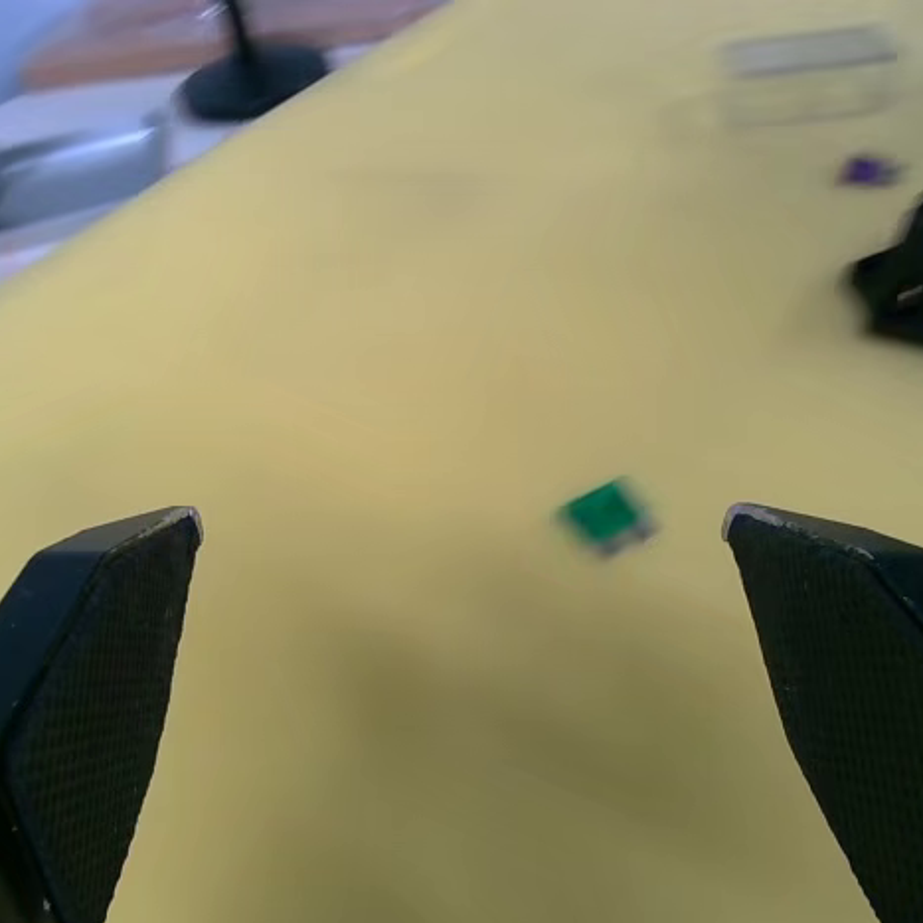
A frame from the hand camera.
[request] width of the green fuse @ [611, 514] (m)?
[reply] Around 0.020 m across.
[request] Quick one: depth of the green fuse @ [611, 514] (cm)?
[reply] The depth is 19.9 cm.
